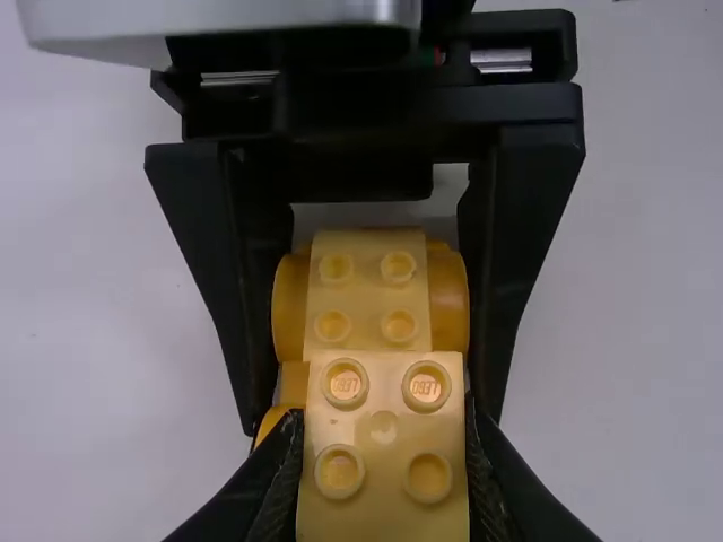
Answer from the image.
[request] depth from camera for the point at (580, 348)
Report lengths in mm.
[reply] Around 145 mm.
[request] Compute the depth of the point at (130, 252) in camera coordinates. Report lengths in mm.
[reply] Around 172 mm.
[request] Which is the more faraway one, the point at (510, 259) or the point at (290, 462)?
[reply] The point at (510, 259).
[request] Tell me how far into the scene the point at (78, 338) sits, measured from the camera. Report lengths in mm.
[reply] Around 155 mm.
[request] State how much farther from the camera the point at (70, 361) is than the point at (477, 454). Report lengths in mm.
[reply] Around 77 mm.
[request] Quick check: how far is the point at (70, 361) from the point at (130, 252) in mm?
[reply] Around 45 mm.
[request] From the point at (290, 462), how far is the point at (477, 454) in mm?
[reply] Around 33 mm.
